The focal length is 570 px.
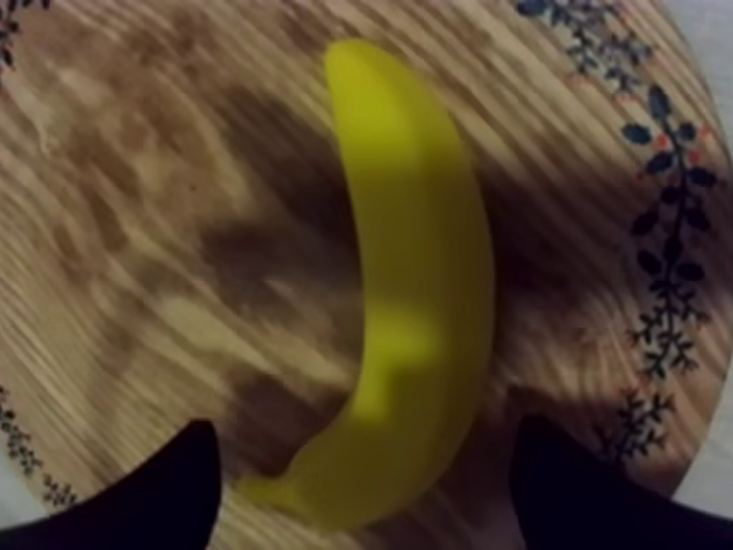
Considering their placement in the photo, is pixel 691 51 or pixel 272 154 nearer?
pixel 691 51

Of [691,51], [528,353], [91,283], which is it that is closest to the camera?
[691,51]

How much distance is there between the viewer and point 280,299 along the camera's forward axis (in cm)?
19.9

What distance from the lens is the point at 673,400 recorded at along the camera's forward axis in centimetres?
15.8

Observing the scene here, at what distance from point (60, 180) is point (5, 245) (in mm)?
54

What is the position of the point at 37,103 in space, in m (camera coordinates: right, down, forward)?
(-0.140, -0.074, 0.204)

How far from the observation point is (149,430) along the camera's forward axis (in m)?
0.235

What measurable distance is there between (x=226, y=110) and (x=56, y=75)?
85mm

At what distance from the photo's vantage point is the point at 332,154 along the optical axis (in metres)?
0.175

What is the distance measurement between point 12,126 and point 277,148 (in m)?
0.135

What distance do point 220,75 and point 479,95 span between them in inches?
3.43

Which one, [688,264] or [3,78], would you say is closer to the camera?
[688,264]

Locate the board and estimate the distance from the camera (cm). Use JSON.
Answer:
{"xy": [141, 249], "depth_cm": 20.9}

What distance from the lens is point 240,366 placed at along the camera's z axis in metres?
0.212

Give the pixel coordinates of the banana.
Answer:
[411,293]

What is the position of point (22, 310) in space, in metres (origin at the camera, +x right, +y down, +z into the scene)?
(-0.166, 0.017, 0.238)

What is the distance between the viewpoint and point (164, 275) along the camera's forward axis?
0.210 metres

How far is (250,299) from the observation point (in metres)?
0.202

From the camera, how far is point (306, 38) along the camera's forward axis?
0.167 meters
